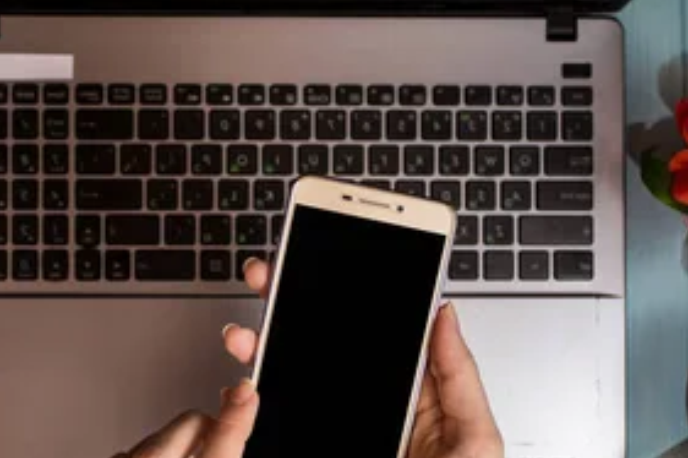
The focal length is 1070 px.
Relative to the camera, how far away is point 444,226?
69 cm

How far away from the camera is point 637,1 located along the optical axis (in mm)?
859

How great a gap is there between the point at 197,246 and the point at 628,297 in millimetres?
330

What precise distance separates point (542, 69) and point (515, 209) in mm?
105

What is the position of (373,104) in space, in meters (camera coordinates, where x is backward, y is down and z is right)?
(-0.79, -0.09, 0.02)

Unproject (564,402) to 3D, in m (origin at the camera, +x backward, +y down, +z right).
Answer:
(-0.79, 0.13, 0.16)

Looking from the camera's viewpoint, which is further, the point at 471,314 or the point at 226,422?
the point at 471,314

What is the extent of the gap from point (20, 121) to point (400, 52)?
0.92 ft

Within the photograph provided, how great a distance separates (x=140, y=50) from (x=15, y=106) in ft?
0.33

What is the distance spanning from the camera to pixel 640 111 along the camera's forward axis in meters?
0.85

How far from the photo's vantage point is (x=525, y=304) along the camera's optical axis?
79 cm

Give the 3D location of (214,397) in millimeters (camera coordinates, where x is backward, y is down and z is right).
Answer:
(-764, 122, -94)

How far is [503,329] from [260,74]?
255 millimetres

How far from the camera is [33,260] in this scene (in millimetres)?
750

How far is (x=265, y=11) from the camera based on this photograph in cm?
79

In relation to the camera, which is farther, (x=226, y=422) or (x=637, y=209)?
(x=637, y=209)

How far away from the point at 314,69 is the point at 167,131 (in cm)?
12

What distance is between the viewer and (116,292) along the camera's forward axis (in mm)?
758

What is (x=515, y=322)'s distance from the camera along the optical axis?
2.59ft

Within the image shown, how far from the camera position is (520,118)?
80 cm
